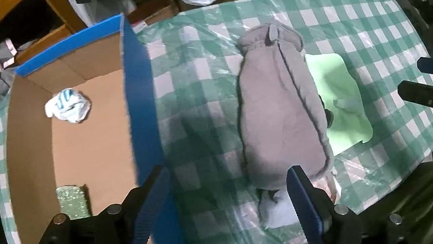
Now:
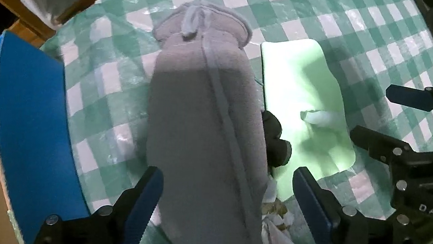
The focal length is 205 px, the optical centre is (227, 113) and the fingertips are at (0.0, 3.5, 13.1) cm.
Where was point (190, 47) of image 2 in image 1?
[271, 50]
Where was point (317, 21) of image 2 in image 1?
[339, 41]
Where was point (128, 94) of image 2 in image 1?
[218, 81]
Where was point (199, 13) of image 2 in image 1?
[277, 29]
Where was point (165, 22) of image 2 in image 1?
[250, 33]
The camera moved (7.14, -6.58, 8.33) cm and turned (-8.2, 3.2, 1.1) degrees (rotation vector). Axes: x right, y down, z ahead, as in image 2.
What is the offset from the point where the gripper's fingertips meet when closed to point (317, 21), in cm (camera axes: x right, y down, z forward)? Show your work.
Same point in image 1: (339, 41)
Lens distortion: too large to triangulate
Depth by eye ~ 24.0 cm
Right of the camera ~ 12.3 cm
Down from the camera ~ -12.5 cm
From the fingertips = (right, down, depth) - fingertips = (12.3, -12.5, 24.0) - (0.0, 3.5, 13.1) = (12.3, -16.0, 10.9) cm
Between the fingers? no
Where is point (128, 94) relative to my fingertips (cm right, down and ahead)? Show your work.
Same point in image 1: (218, 81)
Lens distortion: too large to triangulate
Depth by eye ~ 19.3 cm
Right of the camera ~ -10.1 cm
Down from the camera ~ -2.0 cm
From the fingertips = (right, down, depth) - fingertips = (-10.1, -2.0, 19.3) - (0.0, 3.5, 13.1) = (-10.1, -5.5, 6.2) cm
Between the fingers? no
